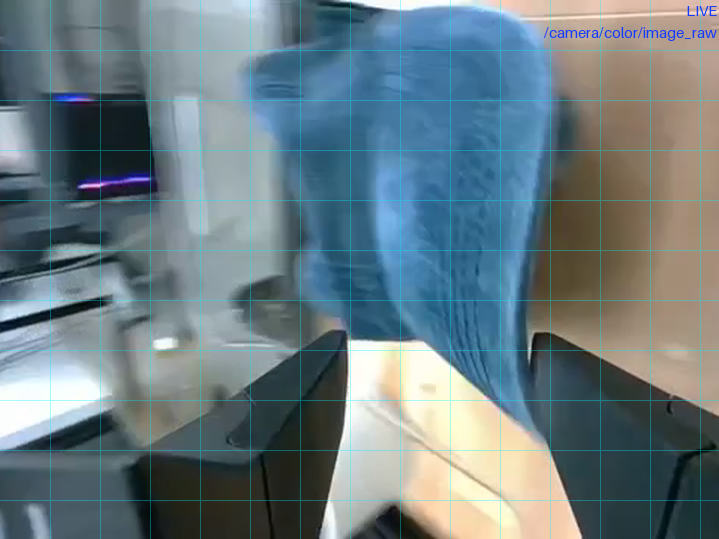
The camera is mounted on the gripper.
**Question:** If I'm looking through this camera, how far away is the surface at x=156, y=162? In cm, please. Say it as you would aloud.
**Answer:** two hundred seventy-two centimetres

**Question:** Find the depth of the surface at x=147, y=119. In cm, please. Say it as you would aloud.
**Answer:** two hundred fifty-three centimetres

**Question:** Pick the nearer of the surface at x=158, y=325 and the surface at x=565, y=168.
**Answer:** the surface at x=565, y=168

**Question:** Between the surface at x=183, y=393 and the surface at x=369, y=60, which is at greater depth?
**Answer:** the surface at x=183, y=393

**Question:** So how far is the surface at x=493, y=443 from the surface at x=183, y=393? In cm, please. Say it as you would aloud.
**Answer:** three hundred thirty-seven centimetres

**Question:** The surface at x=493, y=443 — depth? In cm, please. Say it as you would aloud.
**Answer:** twenty-seven centimetres

